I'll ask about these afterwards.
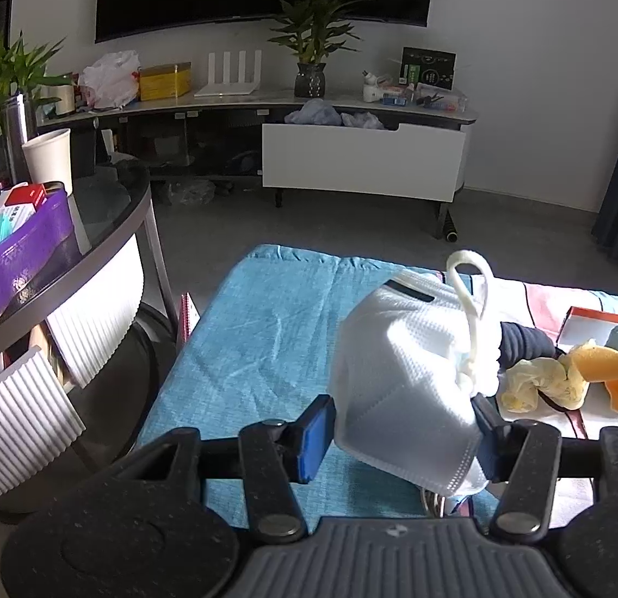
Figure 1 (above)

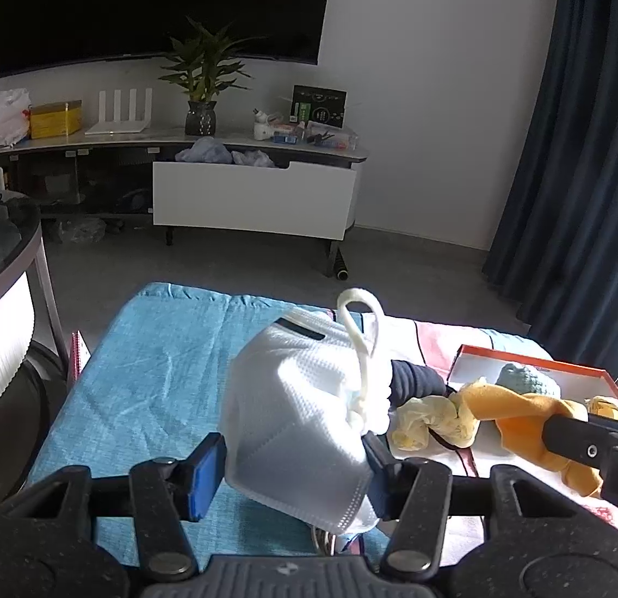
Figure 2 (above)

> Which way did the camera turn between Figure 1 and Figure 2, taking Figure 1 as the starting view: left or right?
Right
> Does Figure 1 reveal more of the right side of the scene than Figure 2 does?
No
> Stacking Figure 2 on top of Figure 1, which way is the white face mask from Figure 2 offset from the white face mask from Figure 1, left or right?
Left
